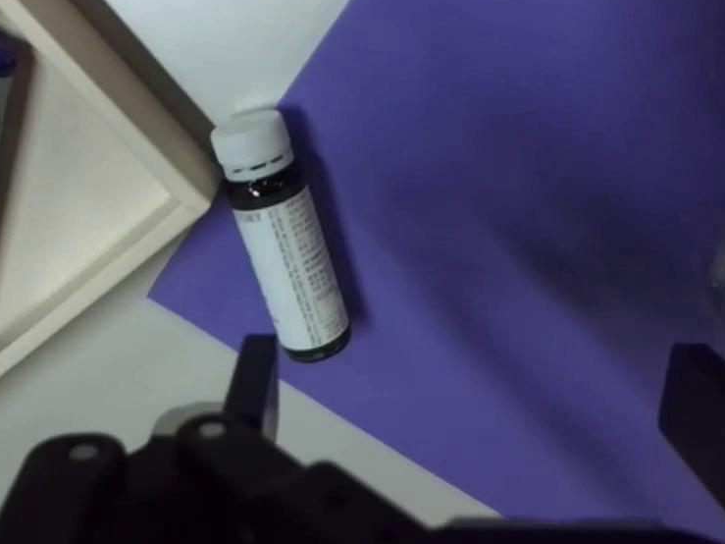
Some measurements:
Operator: Measure how far point (569, 93) and point (413, 290) are from each other.
A. 8.0 cm B. 3.8 cm
Robot: A
Operator: Depth estimate for point (569, 93), please.
A. 11.9 cm B. 21.3 cm
Robot: B
Operator: the camera and point (413, 290) less than 40 cm apart?
A. No B. Yes
Robot: B
